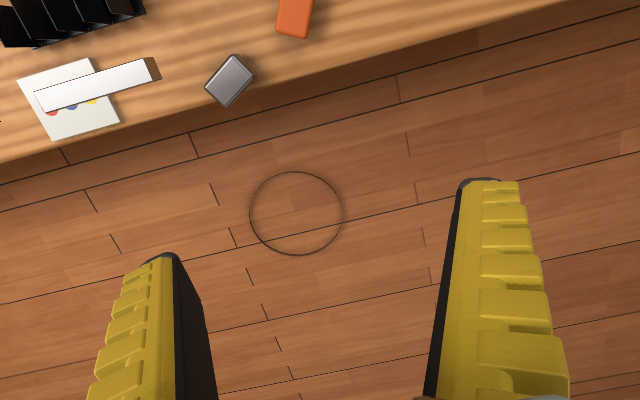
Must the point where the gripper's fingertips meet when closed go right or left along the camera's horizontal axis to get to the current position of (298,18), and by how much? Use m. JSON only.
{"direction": "left", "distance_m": 0.038}

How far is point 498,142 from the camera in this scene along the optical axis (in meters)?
1.536

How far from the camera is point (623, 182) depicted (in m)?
1.616

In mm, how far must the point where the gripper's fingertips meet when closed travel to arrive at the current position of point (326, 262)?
1672

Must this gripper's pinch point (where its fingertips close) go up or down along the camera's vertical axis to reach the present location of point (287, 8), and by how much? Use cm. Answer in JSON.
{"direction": "up", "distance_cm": 35.4}

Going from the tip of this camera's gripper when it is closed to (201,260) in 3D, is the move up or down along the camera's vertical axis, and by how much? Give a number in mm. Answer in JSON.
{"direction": "down", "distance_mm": 286}

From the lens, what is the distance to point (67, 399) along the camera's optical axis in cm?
218.6

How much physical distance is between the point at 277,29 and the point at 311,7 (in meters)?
0.070

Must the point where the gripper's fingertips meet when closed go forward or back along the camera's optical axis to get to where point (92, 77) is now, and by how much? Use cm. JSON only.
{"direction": "forward", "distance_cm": 31.5}

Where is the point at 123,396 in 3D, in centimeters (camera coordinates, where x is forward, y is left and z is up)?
(7.6, 4.2, -4.2)

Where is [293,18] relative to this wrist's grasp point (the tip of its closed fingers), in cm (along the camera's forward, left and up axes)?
(48.4, 4.7, 34.0)

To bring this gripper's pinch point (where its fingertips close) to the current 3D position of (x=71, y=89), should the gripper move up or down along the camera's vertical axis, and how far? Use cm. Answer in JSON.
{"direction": "up", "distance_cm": 16.3}

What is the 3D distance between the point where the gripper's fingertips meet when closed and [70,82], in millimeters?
483

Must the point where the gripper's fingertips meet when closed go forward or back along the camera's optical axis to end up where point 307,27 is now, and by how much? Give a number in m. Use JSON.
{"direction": "forward", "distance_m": 0.493}

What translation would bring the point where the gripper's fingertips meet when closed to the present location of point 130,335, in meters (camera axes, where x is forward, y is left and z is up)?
(-0.045, 0.050, -0.017)

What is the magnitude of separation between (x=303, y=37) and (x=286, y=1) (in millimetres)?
63

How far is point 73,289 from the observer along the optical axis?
1844mm

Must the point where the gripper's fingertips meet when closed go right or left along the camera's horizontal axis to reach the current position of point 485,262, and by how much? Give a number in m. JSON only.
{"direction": "right", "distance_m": 0.039}

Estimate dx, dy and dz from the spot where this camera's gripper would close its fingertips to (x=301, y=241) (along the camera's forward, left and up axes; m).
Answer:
(1.595, 0.091, -0.185)
